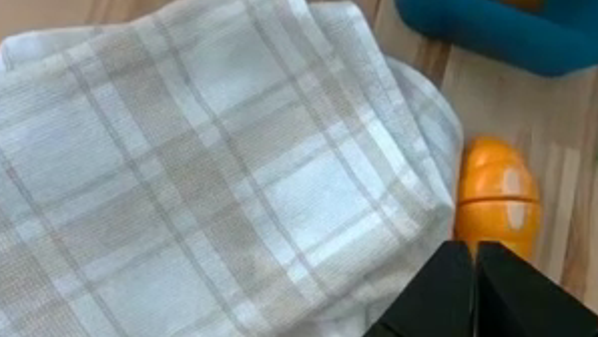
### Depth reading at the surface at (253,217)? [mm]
295

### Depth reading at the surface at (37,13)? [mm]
324

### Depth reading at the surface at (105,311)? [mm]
276

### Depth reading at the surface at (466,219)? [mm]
303

